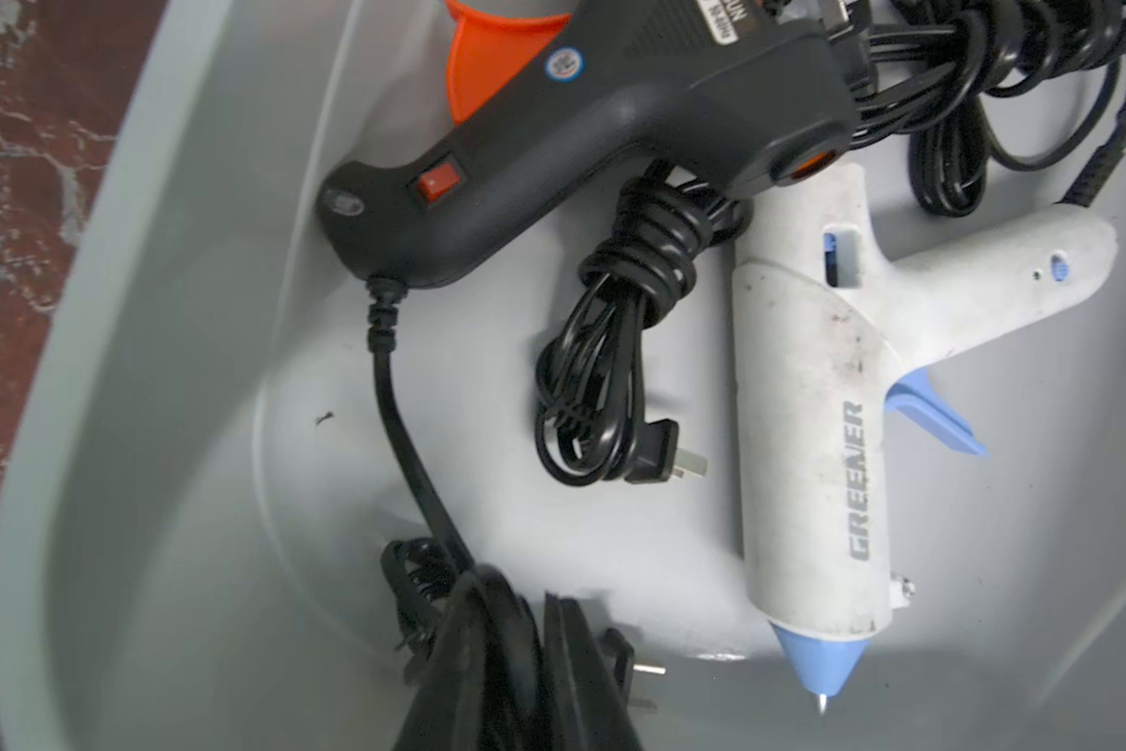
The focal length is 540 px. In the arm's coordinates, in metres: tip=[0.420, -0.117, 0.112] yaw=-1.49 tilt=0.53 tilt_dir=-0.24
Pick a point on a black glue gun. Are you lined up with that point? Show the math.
Black glue gun: pixel (661, 89)
Going straight down, the gripper lands at: (514, 620)
Error right in the picture ≈ 0.046 m
Error up in the picture ≈ 0.107 m
Picture right, in the arm's axes = (cos(yaw), sin(yaw)) = (cos(-1.49), sin(-1.49)) = (0.081, -0.997)
Picture up, in the arm's axes = (-sin(yaw), cos(yaw)) = (0.997, 0.081)
Move = error right × picture right + error up × picture up = 0.046 × (0.081, -0.997) + 0.107 × (0.997, 0.081) = (0.110, -0.037) m
Goal = tip + move = (0.420, -0.117) + (0.110, -0.037) = (0.530, -0.154) m
Distance to move = √(0.110² + (-0.037)²) = 0.116 m
Lined up (within 0.02 m)? 0.116 ≥ 0.02, so no
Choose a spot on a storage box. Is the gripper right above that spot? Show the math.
Storage box: pixel (21, 503)
Going straight down, the gripper lands at: (514, 620)
Error right in the picture ≈ -0.080 m
Error up in the picture ≈ 0.023 m
Picture right, in the arm's axes = (cos(yaw), sin(yaw)) = (cos(-1.49), sin(-1.49)) = (0.081, -0.997)
Picture up, in the arm's axes = (-sin(yaw), cos(yaw)) = (0.997, 0.081)
Move = error right × picture right + error up × picture up = -0.080 × (0.081, -0.997) + 0.023 × (0.997, 0.081) = (0.016, 0.082) m
Goal = tip + move = (0.420, -0.117) + (0.016, 0.082) = (0.436, -0.035) m
Distance to move = √(0.016² + 0.082²) = 0.084 m
Lined up (within 0.02 m)? 0.084 ≥ 0.02, so no
